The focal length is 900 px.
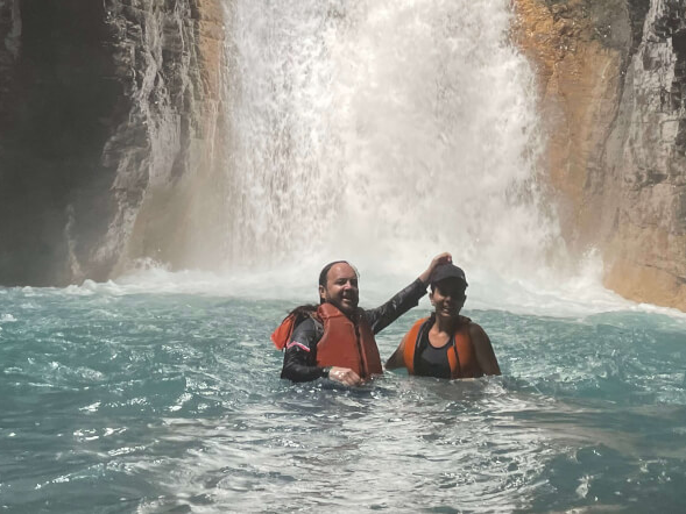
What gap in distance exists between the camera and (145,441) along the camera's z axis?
4.60 m

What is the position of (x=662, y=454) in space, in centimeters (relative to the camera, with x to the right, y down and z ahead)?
(158, 98, 438)

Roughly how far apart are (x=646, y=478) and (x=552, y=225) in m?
10.8

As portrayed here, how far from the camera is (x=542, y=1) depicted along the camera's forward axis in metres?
14.6

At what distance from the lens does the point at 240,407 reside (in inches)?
213

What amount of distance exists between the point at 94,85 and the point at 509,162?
21.6 ft

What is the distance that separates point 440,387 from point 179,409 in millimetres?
1557

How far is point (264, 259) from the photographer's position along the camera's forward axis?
15544 millimetres

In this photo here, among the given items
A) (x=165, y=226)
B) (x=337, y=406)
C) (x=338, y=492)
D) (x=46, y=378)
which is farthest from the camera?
(x=165, y=226)

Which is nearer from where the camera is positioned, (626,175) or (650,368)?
(650,368)

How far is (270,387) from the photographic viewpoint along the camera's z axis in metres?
5.96

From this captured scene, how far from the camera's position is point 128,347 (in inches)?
300

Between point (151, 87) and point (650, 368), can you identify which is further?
point (151, 87)

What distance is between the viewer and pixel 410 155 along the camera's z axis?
1536cm

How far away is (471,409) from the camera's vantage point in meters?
5.21

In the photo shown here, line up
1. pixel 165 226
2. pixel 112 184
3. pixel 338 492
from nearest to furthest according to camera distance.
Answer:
pixel 338 492 < pixel 112 184 < pixel 165 226

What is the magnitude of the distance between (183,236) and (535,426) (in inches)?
434

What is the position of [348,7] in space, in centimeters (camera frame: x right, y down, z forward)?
(11, -438, 1583)

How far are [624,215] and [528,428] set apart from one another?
28.5 feet

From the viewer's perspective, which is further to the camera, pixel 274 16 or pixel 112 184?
pixel 274 16

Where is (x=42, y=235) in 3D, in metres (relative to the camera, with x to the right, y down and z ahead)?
(-4.13, -0.30, 12.69)

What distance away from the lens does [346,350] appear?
5365 millimetres

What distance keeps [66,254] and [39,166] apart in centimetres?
125
